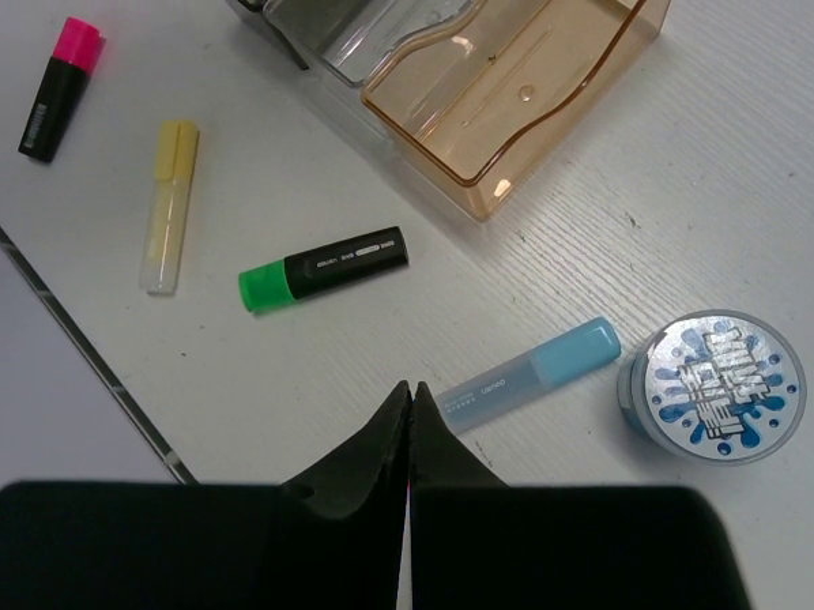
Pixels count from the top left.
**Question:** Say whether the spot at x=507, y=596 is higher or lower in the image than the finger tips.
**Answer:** In the image, the spot at x=507, y=596 appears lower than the finger tips.

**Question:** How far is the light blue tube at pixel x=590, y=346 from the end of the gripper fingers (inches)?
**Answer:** The light blue tube at pixel x=590, y=346 is located 6.1 inches from the end effector's fingertips.

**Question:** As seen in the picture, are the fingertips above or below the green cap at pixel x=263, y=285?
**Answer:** In the picture, the fingertips are below the green cap at pixel x=263, y=285.

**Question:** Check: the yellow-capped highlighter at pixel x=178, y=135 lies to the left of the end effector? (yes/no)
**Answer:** yes

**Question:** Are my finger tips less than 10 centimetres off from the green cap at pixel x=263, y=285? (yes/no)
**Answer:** no

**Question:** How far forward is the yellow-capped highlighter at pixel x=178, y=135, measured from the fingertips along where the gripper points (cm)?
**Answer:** The forward distance from the fingertips along the gripper's axis to the yellow-capped highlighter at pixel x=178, y=135 is 24.3 centimetres.

